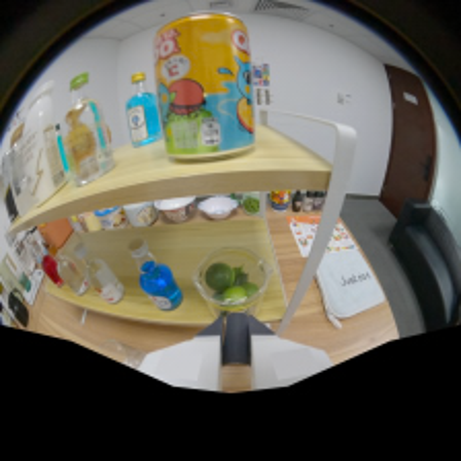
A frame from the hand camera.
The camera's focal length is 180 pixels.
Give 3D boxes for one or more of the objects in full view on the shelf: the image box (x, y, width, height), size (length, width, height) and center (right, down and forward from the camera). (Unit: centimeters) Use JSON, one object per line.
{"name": "clear glass bottle", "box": [130, 239, 53, 72], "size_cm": [3.3, 2.8, 9.8], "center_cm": [-7.6, 5.6, 17.4]}

